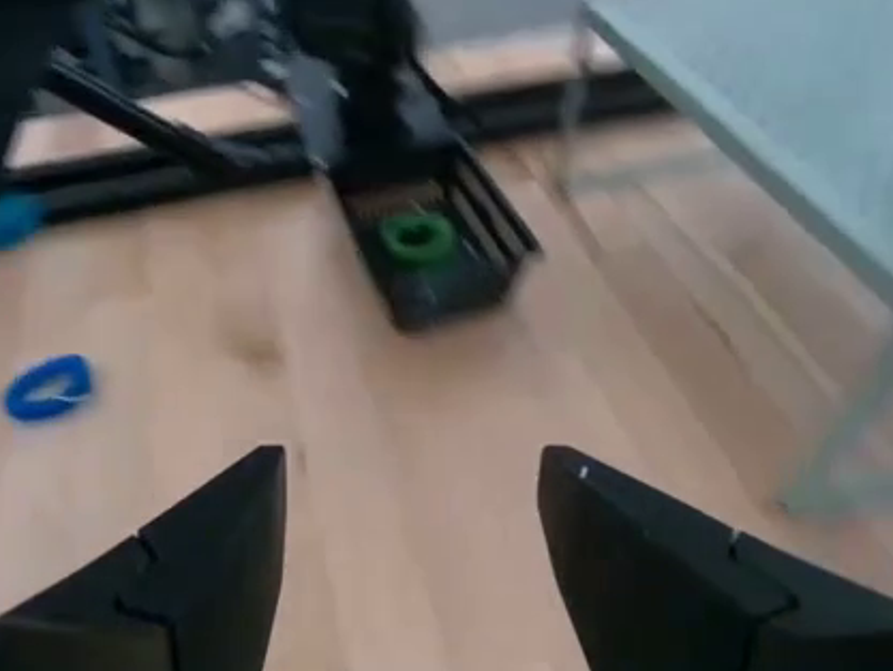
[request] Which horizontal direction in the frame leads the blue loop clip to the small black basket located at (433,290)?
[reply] right
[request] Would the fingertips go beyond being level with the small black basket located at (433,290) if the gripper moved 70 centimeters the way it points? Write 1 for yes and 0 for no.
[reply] 1
